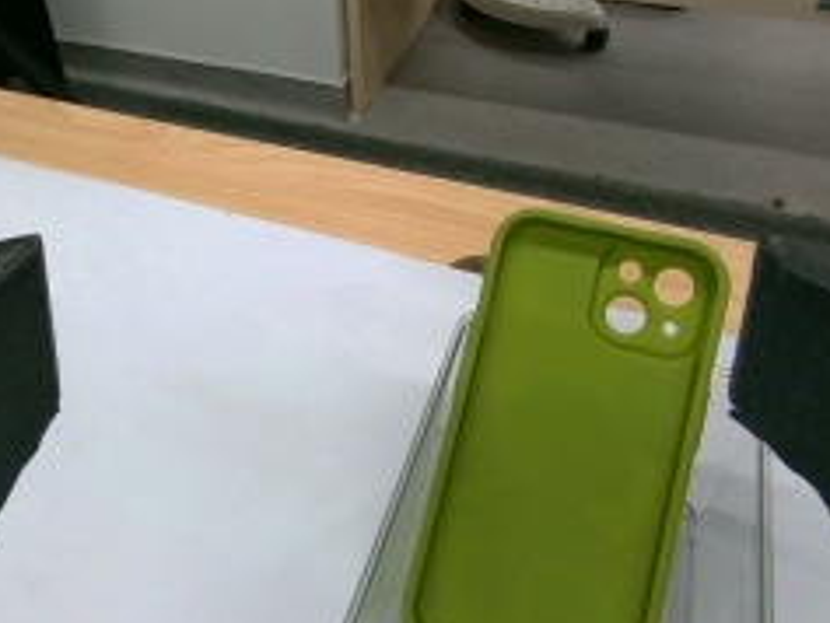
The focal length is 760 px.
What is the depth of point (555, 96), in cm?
171.5
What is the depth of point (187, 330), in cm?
37.1
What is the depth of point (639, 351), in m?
0.250
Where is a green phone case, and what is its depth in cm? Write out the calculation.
Location: (583, 376)
Endpoints: (454, 416), (687, 464)
Size in pixels = √((687 - 454)² + (464 - 416)²) = 238 px
True size ≈ 7.3 cm
Distance = focal length · true size / size in pixels = 760 · 7.3 / 238 = 23.3 cm
